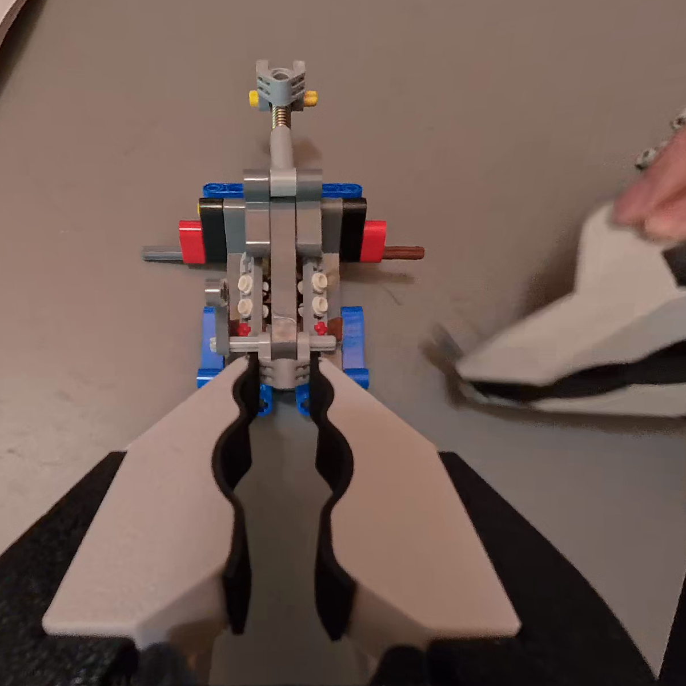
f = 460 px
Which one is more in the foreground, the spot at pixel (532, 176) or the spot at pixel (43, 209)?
the spot at pixel (43, 209)
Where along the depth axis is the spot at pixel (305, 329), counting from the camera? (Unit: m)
0.151 m
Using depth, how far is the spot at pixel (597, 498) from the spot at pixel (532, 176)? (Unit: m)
0.151 m
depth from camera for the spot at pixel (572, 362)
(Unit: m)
0.151 m
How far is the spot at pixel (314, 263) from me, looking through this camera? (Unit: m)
0.158 m
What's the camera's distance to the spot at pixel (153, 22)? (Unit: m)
0.198 m
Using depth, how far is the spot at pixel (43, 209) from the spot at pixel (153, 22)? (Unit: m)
0.092 m
